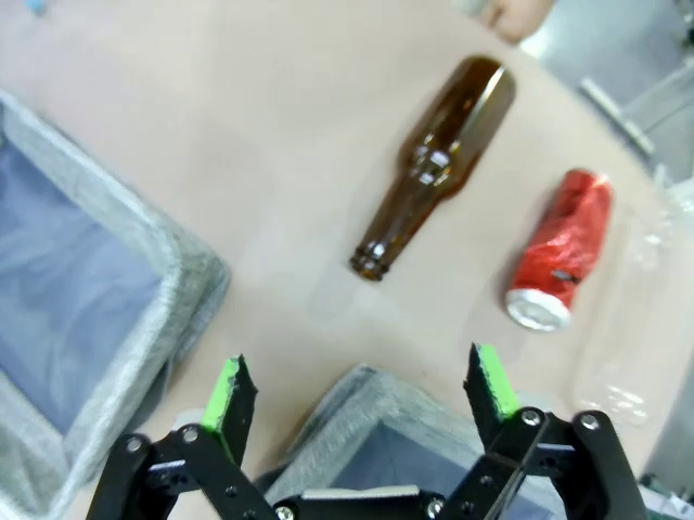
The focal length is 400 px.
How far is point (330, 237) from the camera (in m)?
0.282
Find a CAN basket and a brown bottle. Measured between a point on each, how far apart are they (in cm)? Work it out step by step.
CAN basket: pixel (337, 410), depth ≈ 24.7 cm
Brown bottle: pixel (434, 163), depth ≈ 25.1 cm
Offset in the image plane ≈ 17.4 cm
Depth offset = 25.1 − 24.7 = 0.4 cm
Total distance = √(offset in the image plane² + depth offset²) = √(17.4² + 0.4²) = 17.4 cm
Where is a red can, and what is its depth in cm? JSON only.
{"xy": [558, 249], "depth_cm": 25.9}
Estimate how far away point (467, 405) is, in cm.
28.4
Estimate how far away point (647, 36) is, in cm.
107.0
